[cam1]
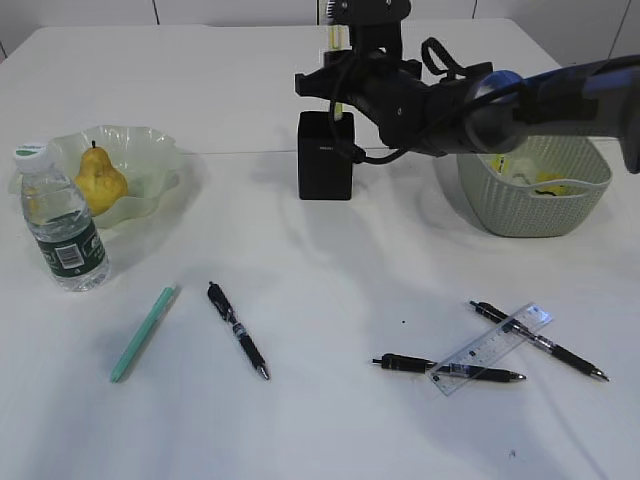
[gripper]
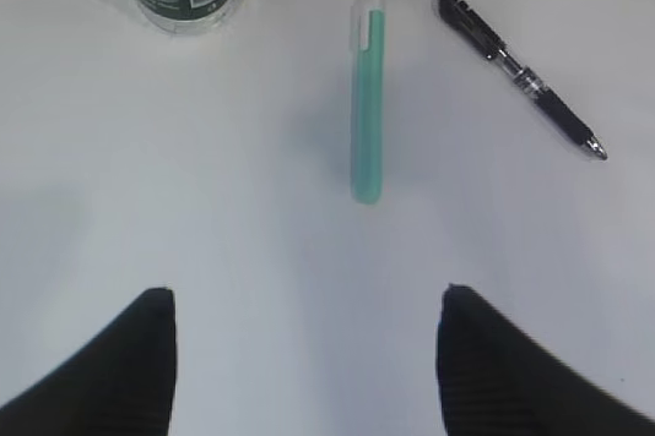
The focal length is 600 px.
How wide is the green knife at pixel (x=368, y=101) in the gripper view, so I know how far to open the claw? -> 1.9 cm
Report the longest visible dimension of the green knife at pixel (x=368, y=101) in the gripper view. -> 12.1 cm
